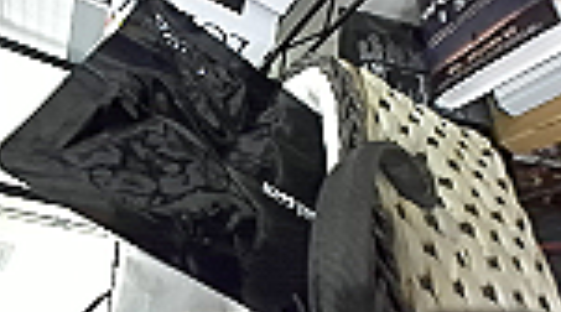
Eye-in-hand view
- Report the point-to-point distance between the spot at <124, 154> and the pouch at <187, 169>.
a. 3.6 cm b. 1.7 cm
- a.
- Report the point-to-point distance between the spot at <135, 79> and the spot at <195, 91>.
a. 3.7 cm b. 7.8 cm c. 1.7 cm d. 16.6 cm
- a.
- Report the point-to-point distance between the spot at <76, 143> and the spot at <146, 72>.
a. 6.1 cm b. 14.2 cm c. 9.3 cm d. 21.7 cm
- a.
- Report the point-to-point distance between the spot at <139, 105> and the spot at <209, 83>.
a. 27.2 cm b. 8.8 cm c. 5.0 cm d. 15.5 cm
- c.
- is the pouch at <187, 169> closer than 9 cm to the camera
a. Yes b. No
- b.
